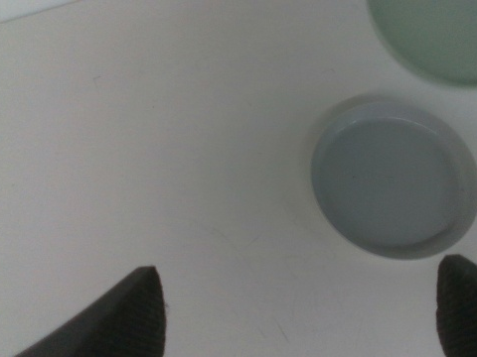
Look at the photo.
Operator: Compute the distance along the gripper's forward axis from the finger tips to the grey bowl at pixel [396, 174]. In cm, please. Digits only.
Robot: 38.4
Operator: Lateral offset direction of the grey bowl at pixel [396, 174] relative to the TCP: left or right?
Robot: right
